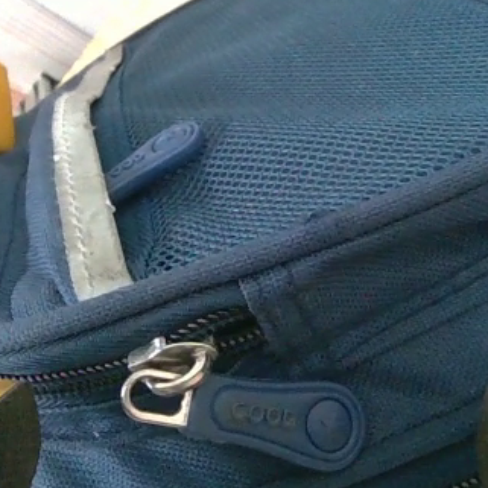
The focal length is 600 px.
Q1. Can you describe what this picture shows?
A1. It is a close-up of a blue fabric bag with a mesh panel, a worn pale grey strip, and rubber-tabbed zip pulls.

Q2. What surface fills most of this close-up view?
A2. Blue woven and mesh fabric

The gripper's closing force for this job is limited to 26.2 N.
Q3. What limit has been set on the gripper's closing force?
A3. The closing force is limited to 26.2 N.

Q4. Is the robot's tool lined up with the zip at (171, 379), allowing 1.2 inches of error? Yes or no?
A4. yes

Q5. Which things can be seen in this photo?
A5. Blue bag, mesh panel, zip pulls, metal ring, pale grey strip

